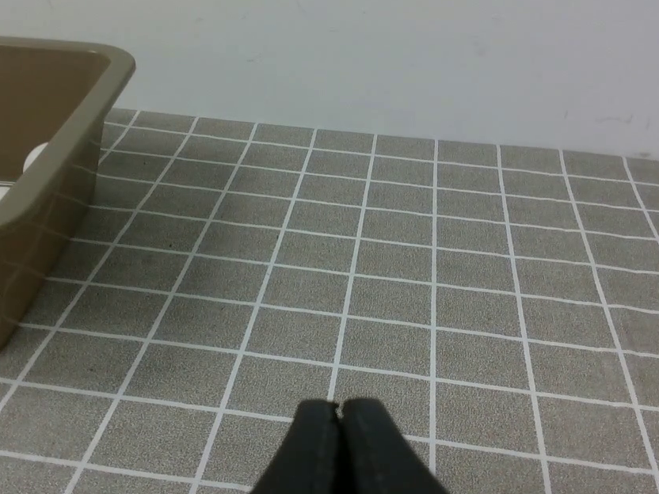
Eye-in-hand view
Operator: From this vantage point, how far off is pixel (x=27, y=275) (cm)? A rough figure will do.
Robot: Maybe 36 centimetres.
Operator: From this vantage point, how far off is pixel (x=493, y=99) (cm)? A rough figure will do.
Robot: Maybe 57 centimetres.
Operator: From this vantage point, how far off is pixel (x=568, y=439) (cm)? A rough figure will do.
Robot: Maybe 33 centimetres.
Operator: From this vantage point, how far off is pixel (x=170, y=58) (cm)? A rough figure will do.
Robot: Maybe 58 centimetres.
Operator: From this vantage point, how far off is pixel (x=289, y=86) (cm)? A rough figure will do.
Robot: Maybe 59 centimetres.
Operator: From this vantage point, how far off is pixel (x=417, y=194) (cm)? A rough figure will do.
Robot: Maybe 52 centimetres.
